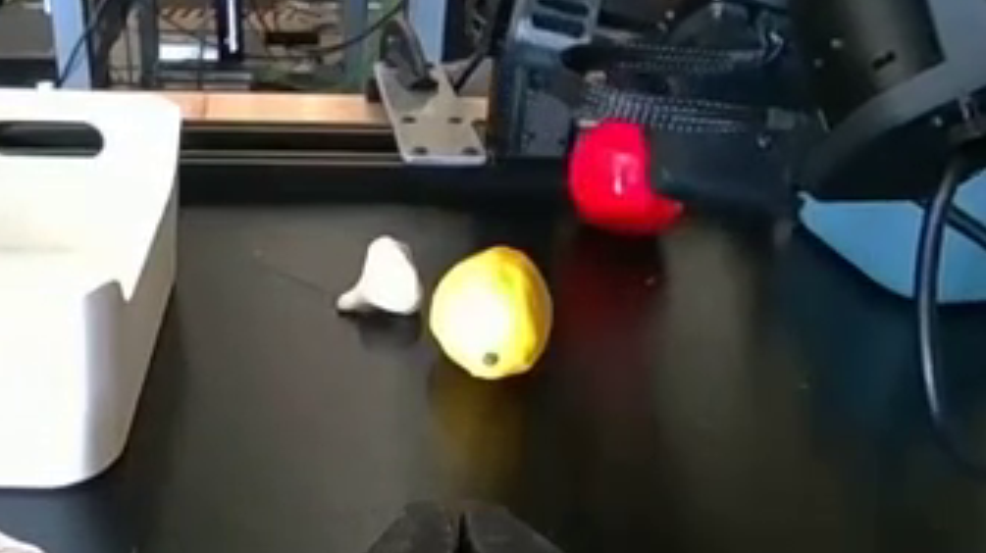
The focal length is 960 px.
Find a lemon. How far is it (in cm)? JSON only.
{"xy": [490, 319], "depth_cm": 39.2}
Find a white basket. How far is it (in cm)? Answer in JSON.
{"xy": [45, 227], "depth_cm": 47.3}
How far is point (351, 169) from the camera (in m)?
0.563
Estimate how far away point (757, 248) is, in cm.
52.5
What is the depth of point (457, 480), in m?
0.357
